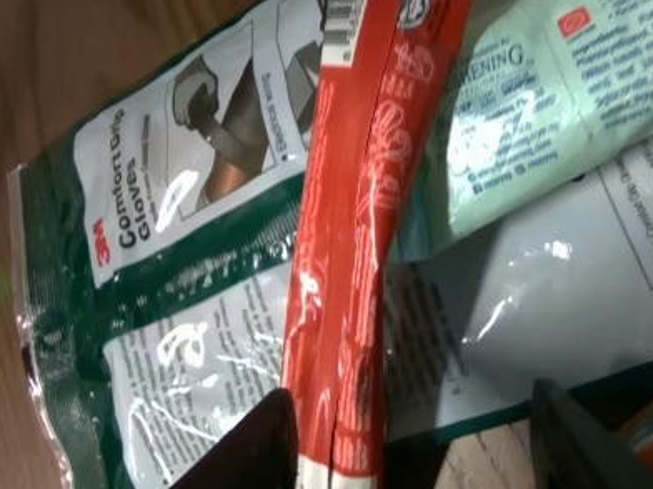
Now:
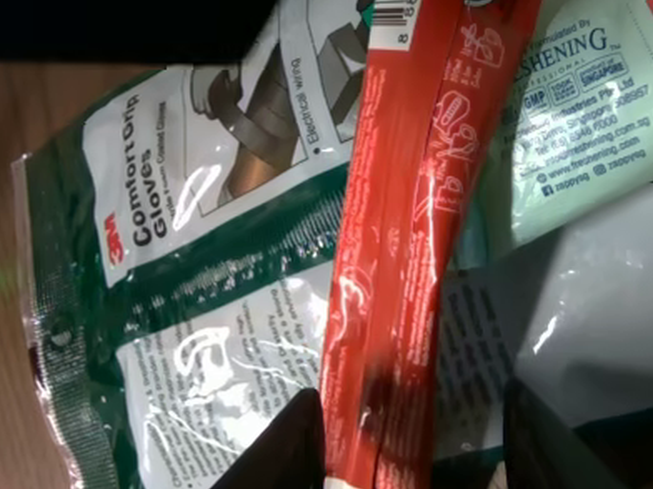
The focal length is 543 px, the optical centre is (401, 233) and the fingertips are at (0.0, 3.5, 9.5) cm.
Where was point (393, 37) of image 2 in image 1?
[339, 55]
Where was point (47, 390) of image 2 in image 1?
[39, 387]
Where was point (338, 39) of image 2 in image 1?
[304, 56]
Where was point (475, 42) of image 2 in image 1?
[407, 58]
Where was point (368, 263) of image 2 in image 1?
[322, 256]
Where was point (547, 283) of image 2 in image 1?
[487, 274]
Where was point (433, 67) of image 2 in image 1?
[372, 80]
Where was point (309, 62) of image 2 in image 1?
[277, 77]
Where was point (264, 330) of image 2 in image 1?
[238, 323]
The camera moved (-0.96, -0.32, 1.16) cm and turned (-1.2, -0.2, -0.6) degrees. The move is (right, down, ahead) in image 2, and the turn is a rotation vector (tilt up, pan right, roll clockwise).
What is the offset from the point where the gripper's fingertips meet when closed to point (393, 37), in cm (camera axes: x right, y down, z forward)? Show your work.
Same point in image 1: (339, 55)
Lens distortion: small
Corrected for the turn = (339, 55) rotated by (1.2, 0.2, 0.6) degrees = (342, 42)
Shift in x = 342 - 393 = -51 px
Pixels from centre = 342 - 401 = -59 px
Depth = (focal length × move right - pixels from centre × move ahead) / shift = (543 × (-0.96) - (-59) × 1.16) / (-51) = (-521.28 - (-68.44)) / (-51) = -452.84 / (-51) = 8.9 cm
Right of the camera = (x - centre x) × depth / focal length = (393 - 401) × 8.9 / 543 = -0.1 cm
Down from the camera = (y - centre y) × depth / focal length = (37 - 233) × 8.9 / 543 = -3.2 cm
From the fingertips = (right, down, depth) - fingertips = (-0.1, -3.2, 8.9) - (0.0, 3.5, 9.5) = (-0.1, -6.7, -0.6) cm
Between the fingers? no
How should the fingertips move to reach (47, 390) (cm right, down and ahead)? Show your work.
Same point in image 1: (39, 387)
Lens distortion: small
Corrected for the turn = (39, 387) rotated by (1.2, 0.2, 0.6) degrees = (42, 371)
Shift in y = 371 - 390 = -19 px
Pixels from centre = 371 - 233 = 138 px
Depth = (focal length × move down - pixels from centre × move ahead) / shift = (543 × (-0.32) - 138 × 1.16) / (-19) = (-173.76 - 160.08) / (-19) = -333.84 / (-19) = 17.6 cm
Right of the camera = (x - centre x) × depth / focal length = (47 - 401) × 17.6 / 543 = -11.5 cm
Down from the camera = (y - centre y) × depth / focal length = (390 - 233) × 17.6 / 543 = 5.1 cm
From the fingertips = (right, down, depth) - fingertips = (-11.5, 5.1, 17.6) - (0.0, 3.5, 9.5) = (-11.5, 1.6, 8.1) cm
Between the fingers? no
